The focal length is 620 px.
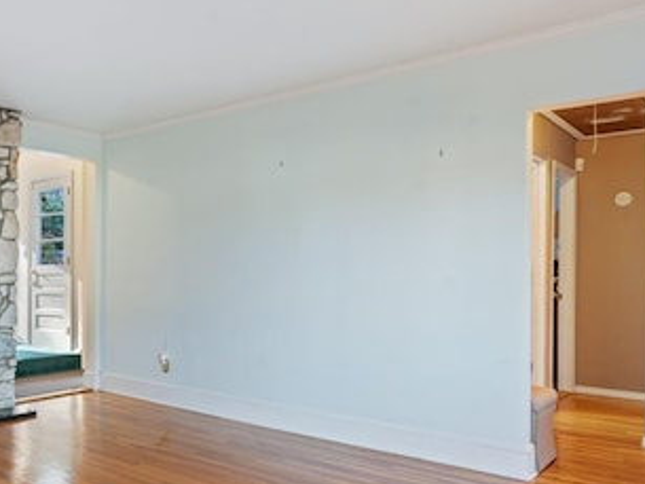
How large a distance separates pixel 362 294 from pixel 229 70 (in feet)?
5.85

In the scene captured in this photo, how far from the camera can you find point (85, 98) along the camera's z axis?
4.72 meters

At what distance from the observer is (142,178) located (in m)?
5.69

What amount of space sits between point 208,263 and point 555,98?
2.83m

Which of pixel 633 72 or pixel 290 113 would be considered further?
pixel 290 113

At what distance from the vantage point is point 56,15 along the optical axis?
3.18 metres

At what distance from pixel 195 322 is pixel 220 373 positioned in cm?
51

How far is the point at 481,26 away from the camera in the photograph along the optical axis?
12.1ft

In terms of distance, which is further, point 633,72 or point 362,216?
point 362,216

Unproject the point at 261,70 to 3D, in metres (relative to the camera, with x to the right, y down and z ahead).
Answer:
(-0.44, -1.16, 4.26)

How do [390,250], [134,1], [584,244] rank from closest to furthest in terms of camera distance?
[134,1] → [390,250] → [584,244]

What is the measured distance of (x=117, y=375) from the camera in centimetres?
572

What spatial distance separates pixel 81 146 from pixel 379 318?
135 inches

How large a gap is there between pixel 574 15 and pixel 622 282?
3.59m

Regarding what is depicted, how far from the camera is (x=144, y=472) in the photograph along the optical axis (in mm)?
3491

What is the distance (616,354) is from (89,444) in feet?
16.4

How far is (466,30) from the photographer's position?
147 inches

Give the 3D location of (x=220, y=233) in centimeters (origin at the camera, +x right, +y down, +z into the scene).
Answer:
(-88, -7, 515)

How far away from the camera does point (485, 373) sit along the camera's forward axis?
3900mm

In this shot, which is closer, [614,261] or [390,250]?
[390,250]

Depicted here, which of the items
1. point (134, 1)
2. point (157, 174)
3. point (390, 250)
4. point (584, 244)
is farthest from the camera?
point (584, 244)

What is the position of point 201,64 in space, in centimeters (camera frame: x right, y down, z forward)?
(-81, -117, 407)

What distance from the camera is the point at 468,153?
13.3ft
